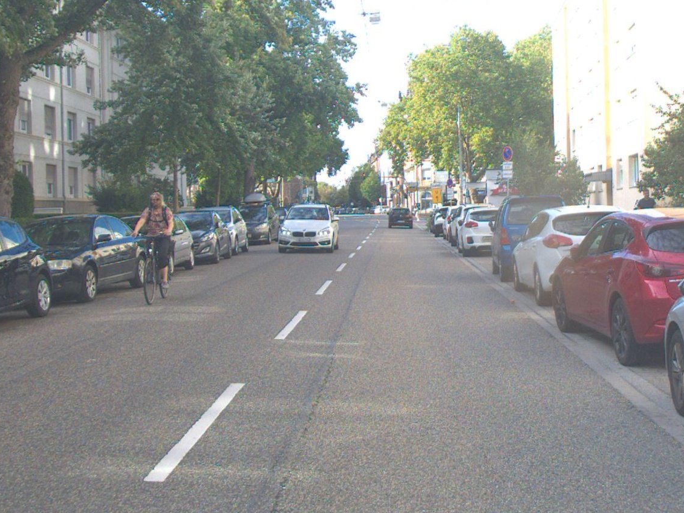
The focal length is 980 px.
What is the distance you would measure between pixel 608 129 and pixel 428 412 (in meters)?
45.3

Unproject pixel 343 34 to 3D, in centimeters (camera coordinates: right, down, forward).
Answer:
(12, -1499, 6893)

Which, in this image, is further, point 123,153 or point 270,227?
point 123,153

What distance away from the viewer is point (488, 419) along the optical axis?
725 centimetres

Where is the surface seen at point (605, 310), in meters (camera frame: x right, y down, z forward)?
(2.51, 0.49, 9.16)

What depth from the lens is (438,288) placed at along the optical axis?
18.4 meters

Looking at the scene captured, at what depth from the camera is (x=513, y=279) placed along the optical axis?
66.2 feet

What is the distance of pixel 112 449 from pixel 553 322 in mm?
7831

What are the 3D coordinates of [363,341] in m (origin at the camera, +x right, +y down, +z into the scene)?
(0.25, 0.93, 11.39)

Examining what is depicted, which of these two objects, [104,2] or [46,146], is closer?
[104,2]

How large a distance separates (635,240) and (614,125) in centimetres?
3999

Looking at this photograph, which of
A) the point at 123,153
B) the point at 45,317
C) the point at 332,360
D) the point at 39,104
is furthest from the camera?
the point at 39,104

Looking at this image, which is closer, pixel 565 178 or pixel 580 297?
pixel 580 297

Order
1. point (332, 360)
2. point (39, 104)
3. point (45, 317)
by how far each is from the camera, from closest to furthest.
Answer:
point (332, 360) → point (45, 317) → point (39, 104)

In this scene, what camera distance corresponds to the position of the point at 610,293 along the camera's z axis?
10008 mm

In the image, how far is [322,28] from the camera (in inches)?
2634

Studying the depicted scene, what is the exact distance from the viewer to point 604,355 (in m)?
9.88

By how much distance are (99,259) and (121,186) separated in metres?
37.7

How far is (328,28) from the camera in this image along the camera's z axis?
66937 millimetres

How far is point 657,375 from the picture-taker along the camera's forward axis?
8722 millimetres

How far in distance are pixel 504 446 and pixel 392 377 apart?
2.71 meters

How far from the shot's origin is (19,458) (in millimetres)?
6309

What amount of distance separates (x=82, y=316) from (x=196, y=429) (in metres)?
8.24
